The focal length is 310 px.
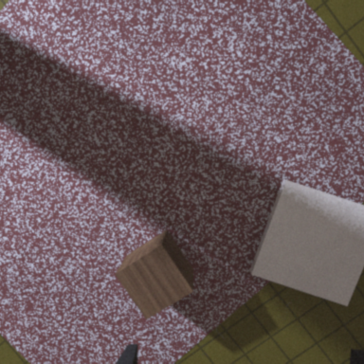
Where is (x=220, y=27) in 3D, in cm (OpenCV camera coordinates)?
(2.5, -10.1, 20.4)

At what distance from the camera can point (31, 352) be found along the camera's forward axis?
23.5 centimetres

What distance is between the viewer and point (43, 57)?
21.1 centimetres

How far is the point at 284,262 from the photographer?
0.695 ft

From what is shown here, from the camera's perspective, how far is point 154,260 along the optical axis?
0.187 metres

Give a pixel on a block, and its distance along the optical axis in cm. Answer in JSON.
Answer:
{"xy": [156, 275], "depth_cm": 18.8}

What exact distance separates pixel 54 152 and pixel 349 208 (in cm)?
20.5

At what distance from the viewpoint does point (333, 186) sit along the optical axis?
0.212 metres

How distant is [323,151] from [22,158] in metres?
0.210

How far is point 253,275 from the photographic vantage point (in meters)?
0.221

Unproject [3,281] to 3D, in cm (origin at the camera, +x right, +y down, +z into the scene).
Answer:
(-13.4, 7.4, 23.0)

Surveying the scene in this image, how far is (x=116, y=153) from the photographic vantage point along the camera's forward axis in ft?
0.707

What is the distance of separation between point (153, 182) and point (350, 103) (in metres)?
0.142

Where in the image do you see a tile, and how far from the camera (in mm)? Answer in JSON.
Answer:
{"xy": [317, 242], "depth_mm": 210}

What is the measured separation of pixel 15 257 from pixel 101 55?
0.520 feet

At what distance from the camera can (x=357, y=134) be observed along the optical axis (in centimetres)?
20.7
